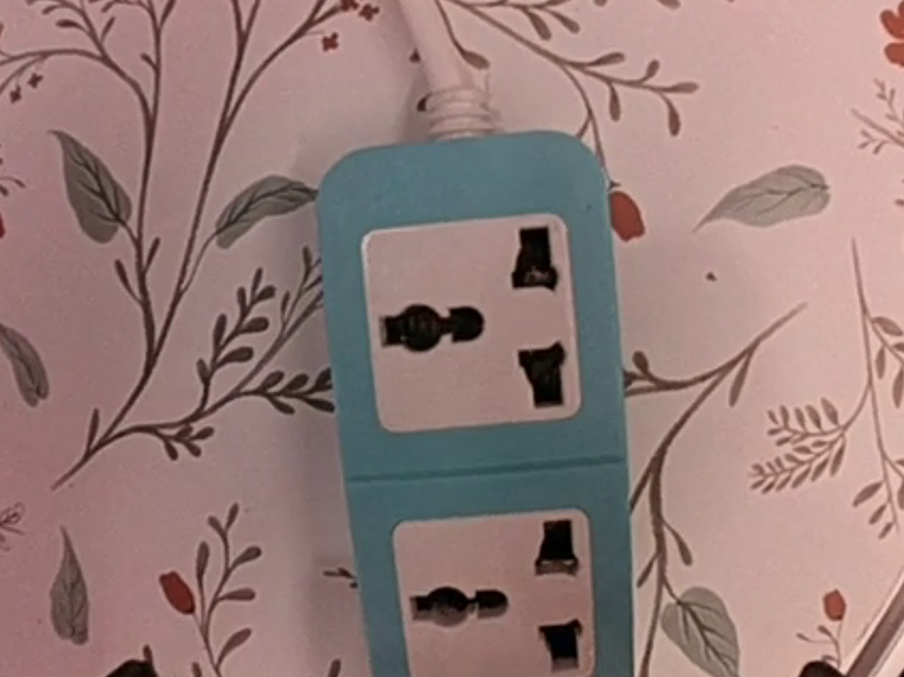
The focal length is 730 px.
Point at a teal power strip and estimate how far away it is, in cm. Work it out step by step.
Location: (465, 249)
Opposite edges: (352, 516), (626, 495)
Size in pixels = sqrt((626 - 352)^2 + (516 - 495)^2) = 275 px
Actual size ≈ 4.7 cm
Depth = focal length * actual size / size in pixels = 730 * 4.7 / 275 = 12.5 cm
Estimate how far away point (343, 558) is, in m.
0.154
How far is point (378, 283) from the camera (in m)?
0.119
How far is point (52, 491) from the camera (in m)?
0.156
